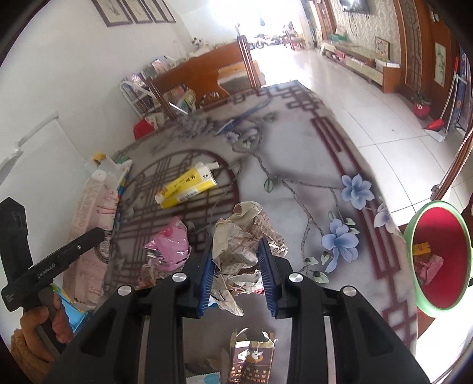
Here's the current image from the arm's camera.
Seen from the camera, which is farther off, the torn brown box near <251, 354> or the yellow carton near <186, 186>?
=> the yellow carton
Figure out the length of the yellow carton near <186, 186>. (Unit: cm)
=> 11.8 centimetres
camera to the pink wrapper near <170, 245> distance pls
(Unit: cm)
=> 21.7 centimetres
